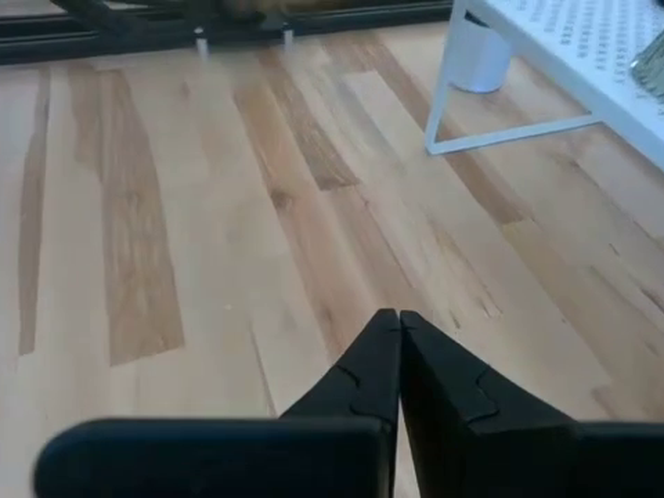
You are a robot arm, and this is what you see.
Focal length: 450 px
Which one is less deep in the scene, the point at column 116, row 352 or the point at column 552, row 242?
the point at column 116, row 352
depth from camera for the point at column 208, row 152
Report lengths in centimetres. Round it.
42 centimetres
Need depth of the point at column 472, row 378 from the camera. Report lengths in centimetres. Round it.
7 centimetres
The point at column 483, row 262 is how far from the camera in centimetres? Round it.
35 centimetres
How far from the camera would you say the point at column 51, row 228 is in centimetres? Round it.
36 centimetres
